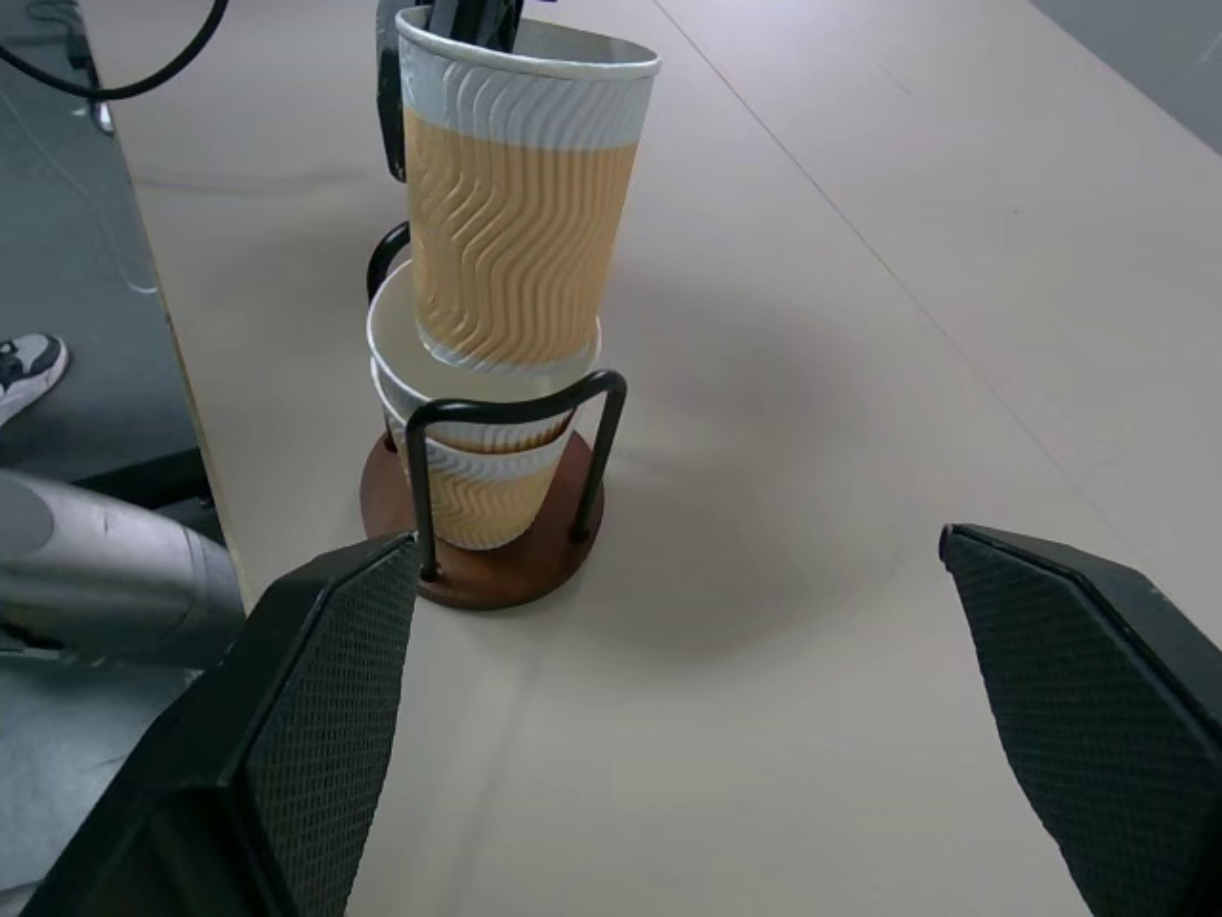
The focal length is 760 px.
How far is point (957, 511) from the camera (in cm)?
37.8
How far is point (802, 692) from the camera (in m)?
0.31
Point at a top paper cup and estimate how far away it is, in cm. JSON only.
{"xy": [524, 138], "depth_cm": 16.3}
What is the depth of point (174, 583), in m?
0.46
